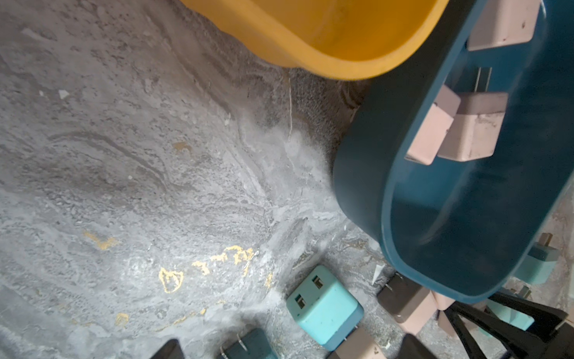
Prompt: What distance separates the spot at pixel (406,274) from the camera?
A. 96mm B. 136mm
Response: B

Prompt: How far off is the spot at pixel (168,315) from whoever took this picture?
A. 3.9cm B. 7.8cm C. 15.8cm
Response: C

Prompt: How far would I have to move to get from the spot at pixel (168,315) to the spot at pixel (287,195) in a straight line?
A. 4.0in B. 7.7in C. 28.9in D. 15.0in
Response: A

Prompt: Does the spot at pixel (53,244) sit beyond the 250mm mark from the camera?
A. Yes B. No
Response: B

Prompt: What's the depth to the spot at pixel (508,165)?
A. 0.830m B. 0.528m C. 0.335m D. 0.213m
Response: D

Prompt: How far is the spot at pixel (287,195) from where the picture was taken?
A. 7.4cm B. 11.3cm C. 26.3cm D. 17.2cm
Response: D

